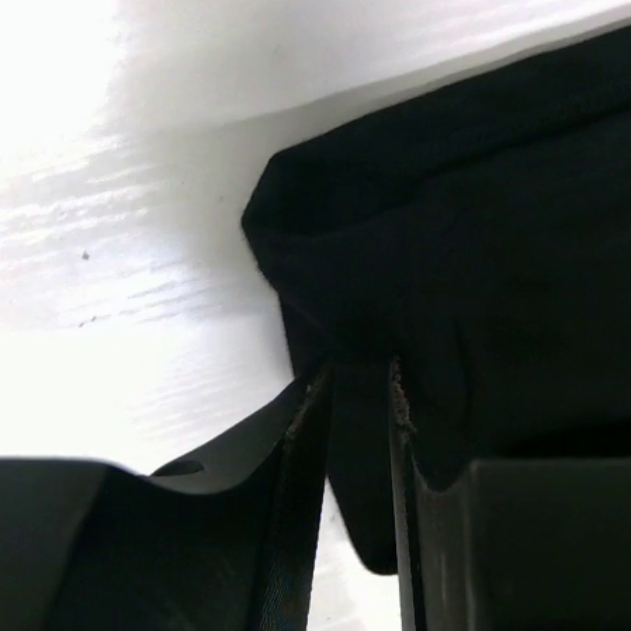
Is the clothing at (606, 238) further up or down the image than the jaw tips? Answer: Up
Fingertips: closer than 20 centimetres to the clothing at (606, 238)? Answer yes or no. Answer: Yes
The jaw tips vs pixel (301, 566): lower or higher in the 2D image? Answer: Higher
